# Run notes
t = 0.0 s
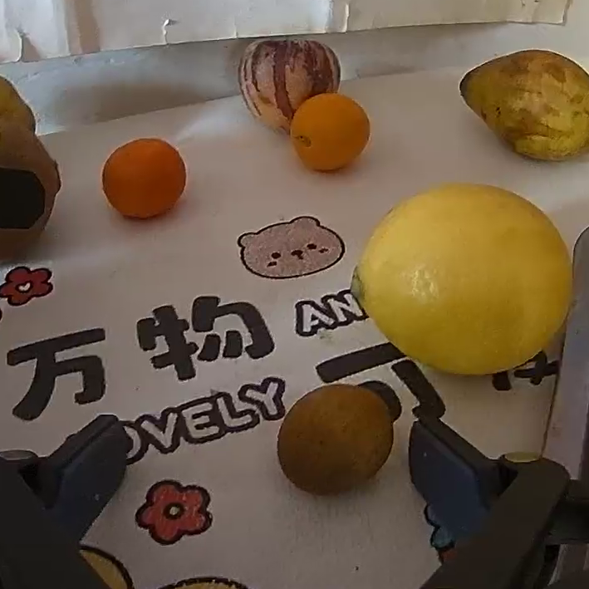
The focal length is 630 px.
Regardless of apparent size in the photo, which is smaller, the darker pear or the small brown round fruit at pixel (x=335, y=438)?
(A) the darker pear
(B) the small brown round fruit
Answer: B
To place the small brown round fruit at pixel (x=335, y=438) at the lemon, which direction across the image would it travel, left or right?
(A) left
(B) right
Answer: B
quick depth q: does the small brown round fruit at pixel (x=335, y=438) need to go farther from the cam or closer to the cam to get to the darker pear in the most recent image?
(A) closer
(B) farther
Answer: B
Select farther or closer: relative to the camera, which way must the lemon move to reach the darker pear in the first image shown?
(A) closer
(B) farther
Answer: B
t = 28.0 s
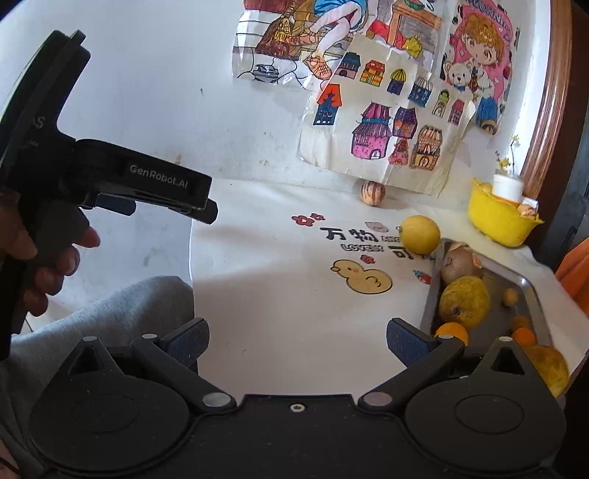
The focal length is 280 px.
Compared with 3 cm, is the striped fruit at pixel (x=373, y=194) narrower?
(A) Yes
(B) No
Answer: B
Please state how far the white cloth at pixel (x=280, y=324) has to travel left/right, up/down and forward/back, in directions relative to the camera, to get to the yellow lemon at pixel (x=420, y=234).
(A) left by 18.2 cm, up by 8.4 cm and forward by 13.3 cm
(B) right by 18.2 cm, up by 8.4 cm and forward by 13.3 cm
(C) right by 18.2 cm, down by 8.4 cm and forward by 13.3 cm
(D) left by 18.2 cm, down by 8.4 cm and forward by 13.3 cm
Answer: B
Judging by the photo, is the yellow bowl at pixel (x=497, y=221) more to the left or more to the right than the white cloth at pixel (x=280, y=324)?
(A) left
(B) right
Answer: B
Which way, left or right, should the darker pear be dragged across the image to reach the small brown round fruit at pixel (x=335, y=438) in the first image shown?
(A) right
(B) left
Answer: B
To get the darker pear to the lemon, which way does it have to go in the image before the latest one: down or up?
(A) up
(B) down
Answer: B
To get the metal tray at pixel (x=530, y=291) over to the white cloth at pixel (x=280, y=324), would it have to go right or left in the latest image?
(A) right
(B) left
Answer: B
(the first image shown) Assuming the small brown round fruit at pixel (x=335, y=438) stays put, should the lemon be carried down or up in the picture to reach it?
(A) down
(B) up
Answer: A
